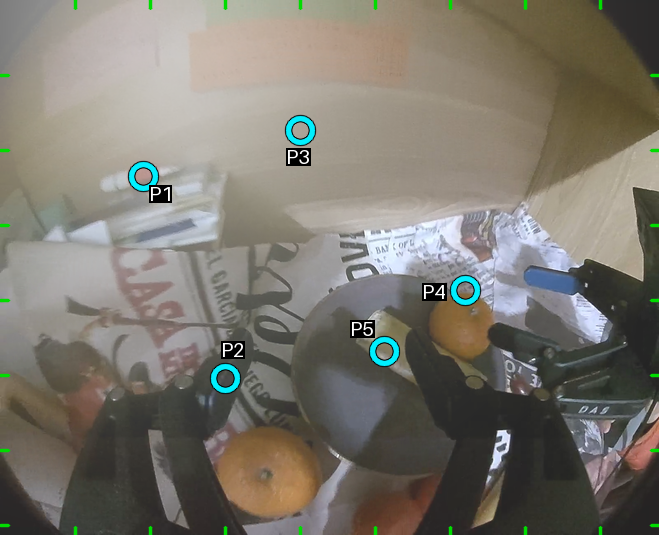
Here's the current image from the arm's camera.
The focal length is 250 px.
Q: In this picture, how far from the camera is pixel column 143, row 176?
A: 17.5cm
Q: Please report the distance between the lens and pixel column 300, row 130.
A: 21.9cm
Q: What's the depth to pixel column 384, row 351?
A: 18.9cm
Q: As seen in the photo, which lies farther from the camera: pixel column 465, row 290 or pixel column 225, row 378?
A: pixel column 465, row 290
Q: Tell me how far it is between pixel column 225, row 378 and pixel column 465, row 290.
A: 29.8cm
